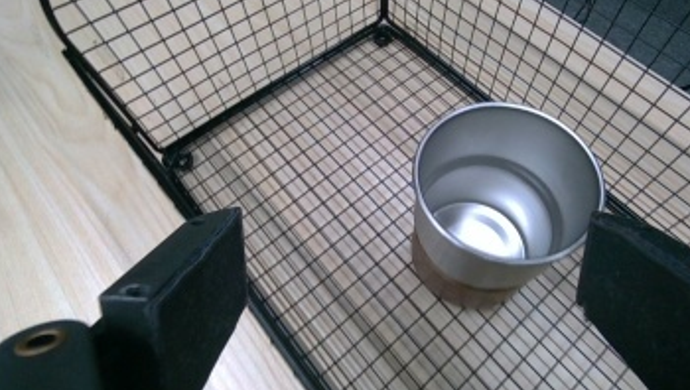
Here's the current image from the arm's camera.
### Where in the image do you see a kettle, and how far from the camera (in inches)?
no kettle visible

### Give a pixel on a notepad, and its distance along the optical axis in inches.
not in view

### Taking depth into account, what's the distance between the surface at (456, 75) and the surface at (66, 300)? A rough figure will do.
12 inches

